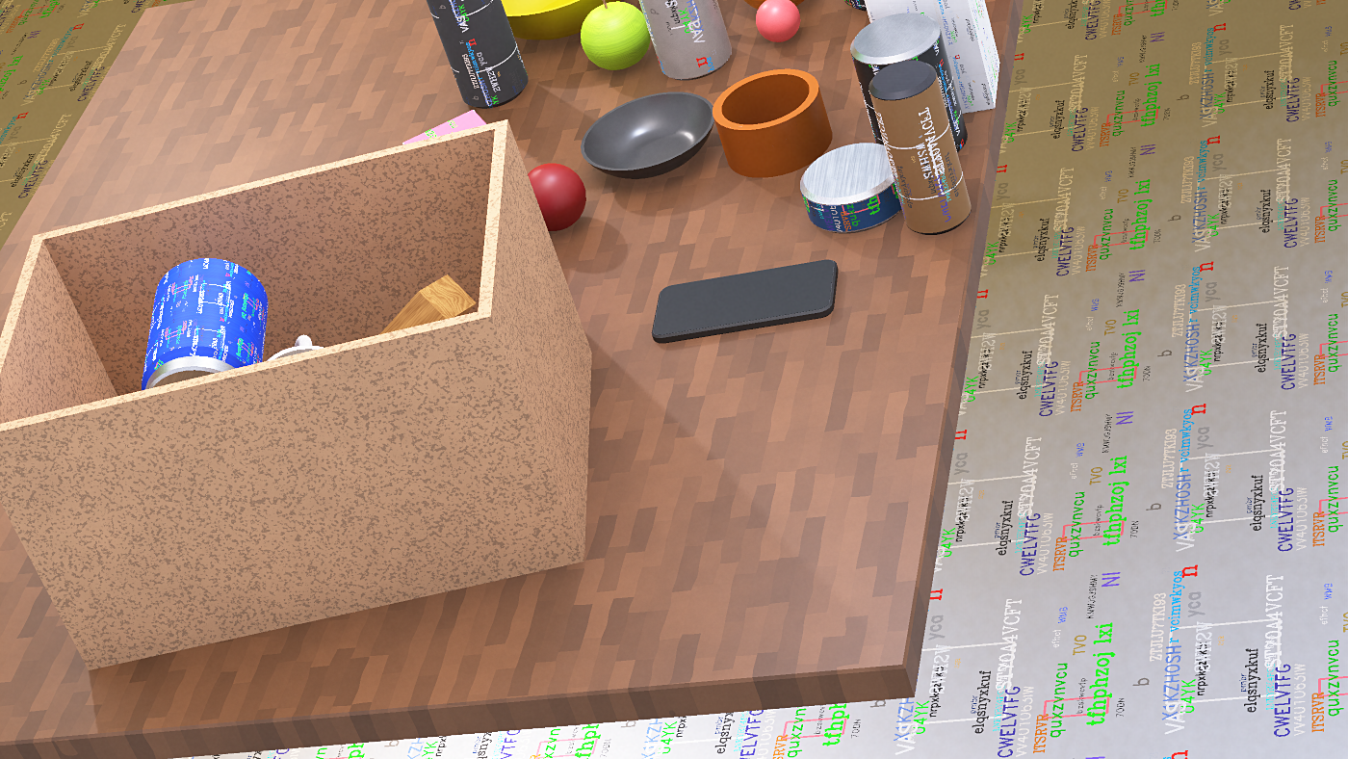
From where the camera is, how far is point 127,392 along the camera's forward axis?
232.9 cm

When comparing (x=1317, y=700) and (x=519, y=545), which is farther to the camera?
(x=1317, y=700)

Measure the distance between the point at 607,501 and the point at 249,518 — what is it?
261 millimetres

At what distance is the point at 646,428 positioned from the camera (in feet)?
7.28

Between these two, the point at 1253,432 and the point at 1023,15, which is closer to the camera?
the point at 1253,432

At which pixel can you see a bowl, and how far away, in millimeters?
(649, 135), 2556 millimeters

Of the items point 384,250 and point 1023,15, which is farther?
point 1023,15

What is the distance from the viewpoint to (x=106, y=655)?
7.081 ft

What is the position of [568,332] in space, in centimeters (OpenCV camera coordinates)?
(-8.0, -3.5, 224.3)

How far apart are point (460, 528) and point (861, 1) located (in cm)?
76.1

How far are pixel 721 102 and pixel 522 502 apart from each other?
1.752ft

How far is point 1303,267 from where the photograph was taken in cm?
352.1

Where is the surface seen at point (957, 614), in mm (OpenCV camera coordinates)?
(307, 254, 3193)

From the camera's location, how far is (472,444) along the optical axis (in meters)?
2.05

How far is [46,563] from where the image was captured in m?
2.11

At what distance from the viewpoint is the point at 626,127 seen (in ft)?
8.40

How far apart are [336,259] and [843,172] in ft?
1.36

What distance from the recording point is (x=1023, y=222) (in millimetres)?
3762
